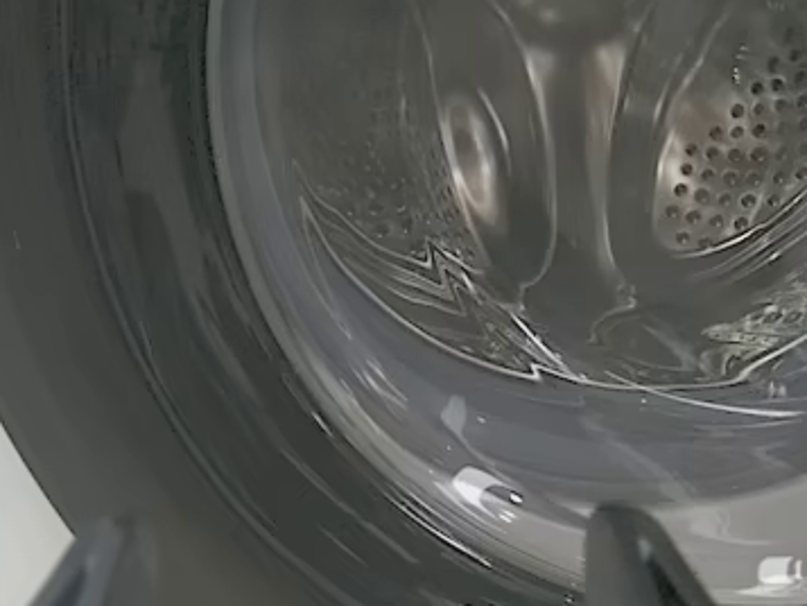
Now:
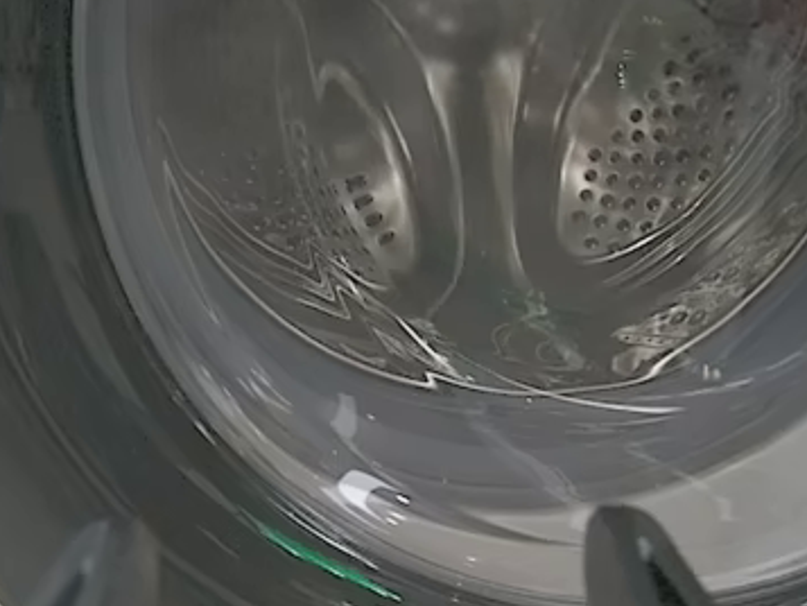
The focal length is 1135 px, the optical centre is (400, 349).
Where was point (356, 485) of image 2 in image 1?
[470, 481]
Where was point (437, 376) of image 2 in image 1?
[544, 369]
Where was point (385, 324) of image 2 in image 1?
[497, 319]
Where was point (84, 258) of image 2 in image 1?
[203, 238]
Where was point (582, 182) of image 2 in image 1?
[677, 176]
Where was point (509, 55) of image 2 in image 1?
[611, 46]
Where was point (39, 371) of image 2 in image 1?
[154, 348]
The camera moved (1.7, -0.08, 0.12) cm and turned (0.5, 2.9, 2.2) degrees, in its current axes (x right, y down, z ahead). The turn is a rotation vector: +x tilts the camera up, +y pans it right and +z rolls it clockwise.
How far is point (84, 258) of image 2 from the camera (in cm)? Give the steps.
In image 1: (203, 238)
Lens distortion: small
With the camera's turn undone = (203, 238) rotated by (-0.5, -2.9, -2.2) degrees = (139, 256)
Parallax in x = 139 - 84 = 55 px
Pixels from centre = 139 - 400 = -261 px
Depth = (focal length · move right - pixels from centre · move ahead) / parallax = (1135 · 1.7 - (-261) · 0.12) / 55 = (1929.5 - (-31.32)) / 55 = 1960.82 / 55 = 35.7 cm
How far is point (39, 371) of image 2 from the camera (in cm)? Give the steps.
In image 1: (154, 348)
Lens distortion: small
With the camera's turn undone = (154, 348) rotated by (-0.5, -2.9, -2.2) degrees = (93, 369)
Parallax in x = 93 - 39 = 54 px
Pixels from centre = 93 - 400 = -307 px
Depth = (focal length · move right - pixels from centre · move ahead) / parallax = (1135 · 1.7 - (-307) · 0.12) / 54 = (1929.5 - (-36.84)) / 54 = 1966.34 / 54 = 36.4 cm
